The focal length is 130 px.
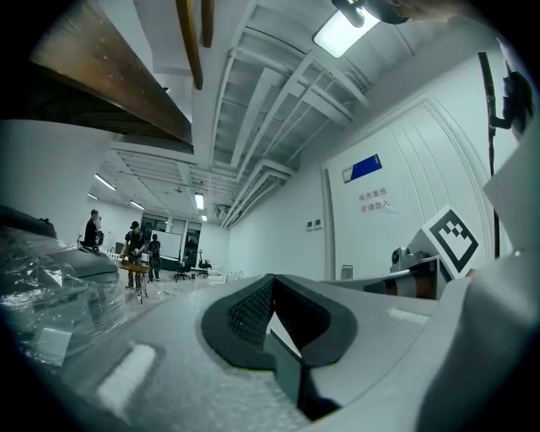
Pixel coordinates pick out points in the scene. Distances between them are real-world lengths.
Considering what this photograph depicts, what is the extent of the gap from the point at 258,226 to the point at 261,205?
0.40m

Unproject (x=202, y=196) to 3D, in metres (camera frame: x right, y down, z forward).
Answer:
(-1.452, -0.328, 2.421)

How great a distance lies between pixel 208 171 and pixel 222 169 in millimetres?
197

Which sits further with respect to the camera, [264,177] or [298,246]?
[264,177]

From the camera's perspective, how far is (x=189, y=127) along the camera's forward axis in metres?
0.95

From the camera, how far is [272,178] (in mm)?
1751

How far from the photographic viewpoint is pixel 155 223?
3436 millimetres

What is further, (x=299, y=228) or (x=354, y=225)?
(x=299, y=228)

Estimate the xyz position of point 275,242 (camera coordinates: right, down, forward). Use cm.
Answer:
(4.3, 41.8, 170.2)

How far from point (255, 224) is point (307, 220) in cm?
146.9

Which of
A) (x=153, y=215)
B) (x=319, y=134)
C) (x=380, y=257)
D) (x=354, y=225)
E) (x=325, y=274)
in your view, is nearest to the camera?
(x=380, y=257)

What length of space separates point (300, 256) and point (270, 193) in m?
1.24

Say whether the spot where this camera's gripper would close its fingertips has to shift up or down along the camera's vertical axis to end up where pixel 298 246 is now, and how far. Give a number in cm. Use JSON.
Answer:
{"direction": "down", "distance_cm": 30.5}

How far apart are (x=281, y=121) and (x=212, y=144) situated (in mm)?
782

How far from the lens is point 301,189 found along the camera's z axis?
1380mm

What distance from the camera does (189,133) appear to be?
100.6cm

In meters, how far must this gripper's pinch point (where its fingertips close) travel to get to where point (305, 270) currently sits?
1.14

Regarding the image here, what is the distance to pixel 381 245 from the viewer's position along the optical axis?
1.809ft

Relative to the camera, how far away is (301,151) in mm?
1489

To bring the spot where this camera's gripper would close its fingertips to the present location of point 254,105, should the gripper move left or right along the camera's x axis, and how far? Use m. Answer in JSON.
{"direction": "left", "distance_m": 0.146}

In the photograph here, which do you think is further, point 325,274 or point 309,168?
point 309,168

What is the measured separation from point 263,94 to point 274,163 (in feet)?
2.43

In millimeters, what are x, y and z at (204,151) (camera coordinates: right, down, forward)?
(-801, -718, 1318)

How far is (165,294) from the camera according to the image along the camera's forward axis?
2.32m

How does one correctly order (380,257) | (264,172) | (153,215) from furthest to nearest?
1. (153,215)
2. (264,172)
3. (380,257)

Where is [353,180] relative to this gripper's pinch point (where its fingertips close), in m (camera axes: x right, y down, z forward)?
(0.546, -0.272, 0.664)

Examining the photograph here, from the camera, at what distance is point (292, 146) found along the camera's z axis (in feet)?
4.86
